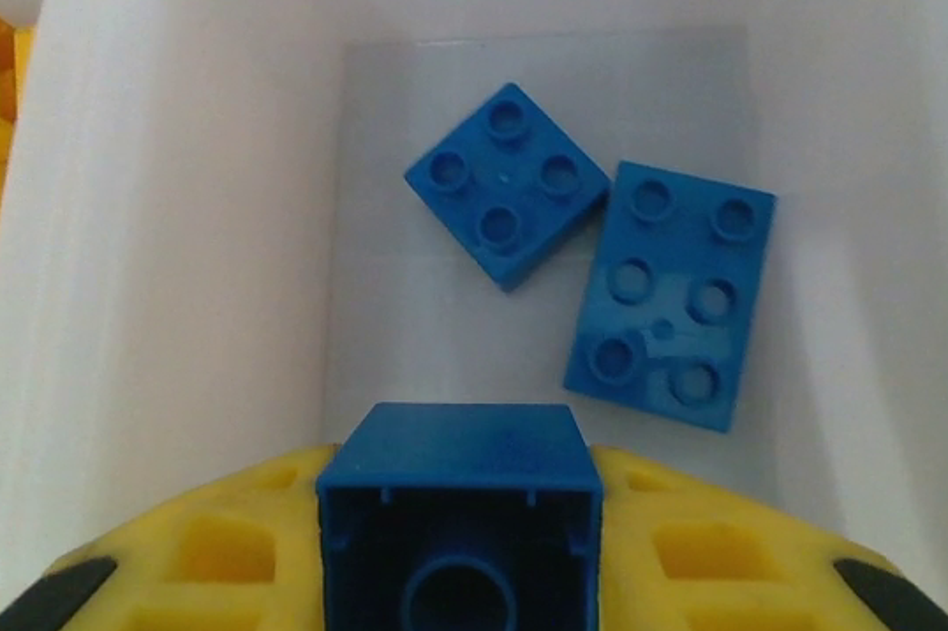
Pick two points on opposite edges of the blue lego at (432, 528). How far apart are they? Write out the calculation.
True span ≈ 2.8 cm
Endpoints: (321, 528), (599, 528)
Span in pixels = 599 - 321 = 278 px
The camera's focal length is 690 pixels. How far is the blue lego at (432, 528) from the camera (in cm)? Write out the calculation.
Distance from the camera = focal length * true span / span in pixels = 690 * 2.8 / 278 = 6.9 cm
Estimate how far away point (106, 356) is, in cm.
8.8
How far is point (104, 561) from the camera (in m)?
0.063
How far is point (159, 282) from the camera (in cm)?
9.9
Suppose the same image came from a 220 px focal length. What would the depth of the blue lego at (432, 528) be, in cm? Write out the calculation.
Distance from the camera = focal length * true span / span in pixels = 220 * 2.8 / 278 = 2.2 cm
